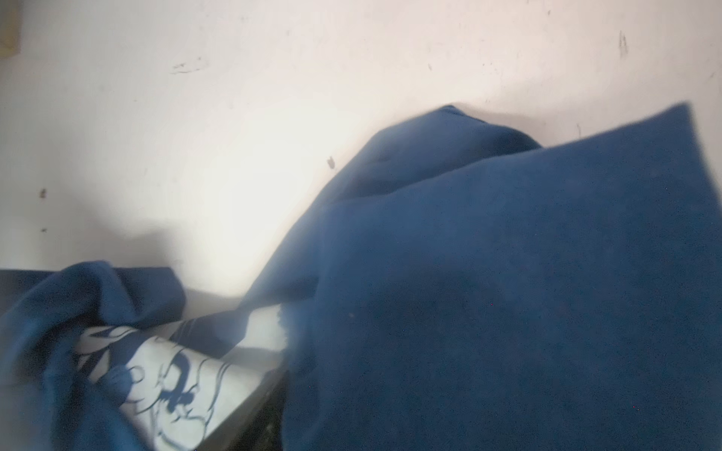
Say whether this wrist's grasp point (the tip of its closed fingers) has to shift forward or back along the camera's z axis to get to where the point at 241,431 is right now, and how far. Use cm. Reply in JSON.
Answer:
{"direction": "back", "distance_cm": 3.1}

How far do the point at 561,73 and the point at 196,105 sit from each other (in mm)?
234

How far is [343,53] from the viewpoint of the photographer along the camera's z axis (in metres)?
0.157

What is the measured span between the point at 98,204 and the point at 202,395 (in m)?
0.201

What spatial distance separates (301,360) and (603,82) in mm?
179

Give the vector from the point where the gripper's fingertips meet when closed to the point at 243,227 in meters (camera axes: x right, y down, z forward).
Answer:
(-0.088, -0.053, 0.076)

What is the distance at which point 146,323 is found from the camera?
0.160 metres

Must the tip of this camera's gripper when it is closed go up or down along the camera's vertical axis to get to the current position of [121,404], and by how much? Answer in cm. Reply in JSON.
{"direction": "down", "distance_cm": 3.3}

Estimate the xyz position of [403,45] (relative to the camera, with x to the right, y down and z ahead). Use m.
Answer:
(0.022, -0.100, 0.147)

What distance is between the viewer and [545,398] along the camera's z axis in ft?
0.222

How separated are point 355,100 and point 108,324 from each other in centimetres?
19.9

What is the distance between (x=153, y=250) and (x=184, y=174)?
0.061 metres

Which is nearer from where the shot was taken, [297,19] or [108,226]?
[297,19]

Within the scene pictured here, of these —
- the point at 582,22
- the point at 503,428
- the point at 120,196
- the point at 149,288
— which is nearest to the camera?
the point at 503,428

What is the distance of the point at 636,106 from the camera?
11.5 cm

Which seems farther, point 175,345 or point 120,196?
point 120,196

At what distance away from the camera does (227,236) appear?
174 millimetres

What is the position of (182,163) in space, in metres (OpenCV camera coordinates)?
(-0.139, -0.047, 0.190)

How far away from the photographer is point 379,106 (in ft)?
0.487

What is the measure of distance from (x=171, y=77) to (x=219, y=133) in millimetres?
71

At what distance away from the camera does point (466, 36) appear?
13.7 cm

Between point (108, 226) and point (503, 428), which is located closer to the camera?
point (503, 428)

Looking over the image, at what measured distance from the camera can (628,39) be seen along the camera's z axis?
117 mm

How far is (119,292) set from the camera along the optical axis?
0.155m

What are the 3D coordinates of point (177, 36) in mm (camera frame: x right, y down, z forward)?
(-150, -144, 200)

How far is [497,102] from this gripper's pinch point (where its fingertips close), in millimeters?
134

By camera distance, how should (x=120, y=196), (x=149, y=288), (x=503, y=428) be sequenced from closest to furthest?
(x=503, y=428) < (x=149, y=288) < (x=120, y=196)
